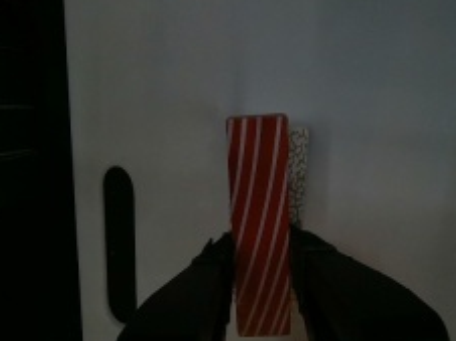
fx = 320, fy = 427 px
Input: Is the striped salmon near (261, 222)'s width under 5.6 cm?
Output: Yes.
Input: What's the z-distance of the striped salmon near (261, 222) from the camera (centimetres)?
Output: 12.9
